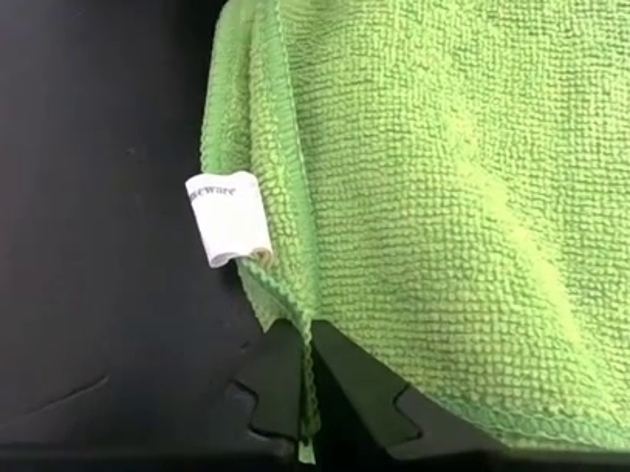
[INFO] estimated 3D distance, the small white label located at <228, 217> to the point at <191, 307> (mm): 25
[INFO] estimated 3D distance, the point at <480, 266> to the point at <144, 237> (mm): 79
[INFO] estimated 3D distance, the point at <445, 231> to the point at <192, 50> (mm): 86
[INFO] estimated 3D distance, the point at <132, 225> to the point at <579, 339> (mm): 106
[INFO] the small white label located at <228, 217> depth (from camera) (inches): 4.4
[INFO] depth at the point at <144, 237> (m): 0.123
